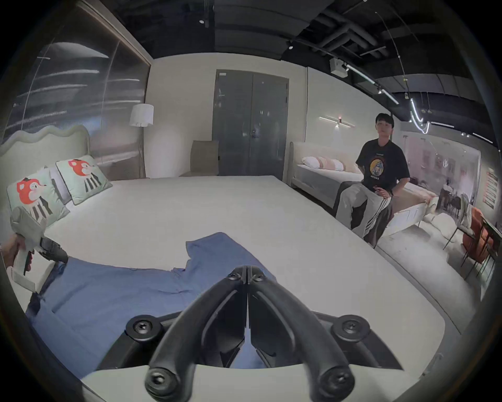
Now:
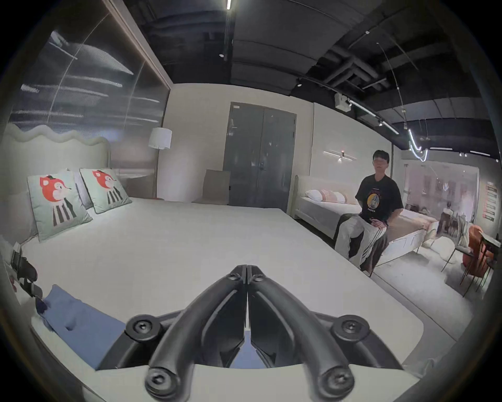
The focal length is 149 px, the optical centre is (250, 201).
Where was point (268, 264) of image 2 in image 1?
[256, 245]
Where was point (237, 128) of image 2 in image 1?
[224, 96]
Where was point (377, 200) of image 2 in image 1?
[381, 166]
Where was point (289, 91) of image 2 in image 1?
[279, 55]
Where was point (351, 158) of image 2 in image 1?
[349, 125]
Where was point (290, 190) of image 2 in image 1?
[285, 157]
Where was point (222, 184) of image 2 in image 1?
[210, 155]
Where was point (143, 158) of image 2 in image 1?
[127, 141]
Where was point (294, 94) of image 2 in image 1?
[285, 58]
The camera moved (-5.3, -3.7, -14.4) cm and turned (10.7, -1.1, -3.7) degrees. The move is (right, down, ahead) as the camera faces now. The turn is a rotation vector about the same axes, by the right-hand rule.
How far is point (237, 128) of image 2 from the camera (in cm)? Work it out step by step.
In image 1: (224, 96)
Lens distortion: too large to triangulate
Depth by eye ≈ 274.1 cm
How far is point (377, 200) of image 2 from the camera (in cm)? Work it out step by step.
In image 1: (381, 166)
Lens distortion: too large to triangulate
Depth by eye ≈ 114.6 cm
